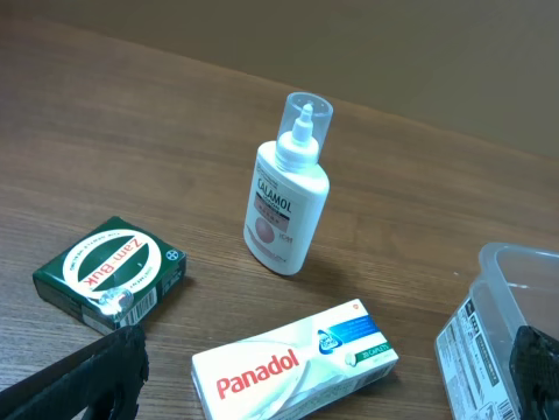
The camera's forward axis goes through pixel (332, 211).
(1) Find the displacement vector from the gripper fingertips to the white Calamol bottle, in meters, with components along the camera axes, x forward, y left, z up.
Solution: (0.154, 0.027, 0.050)
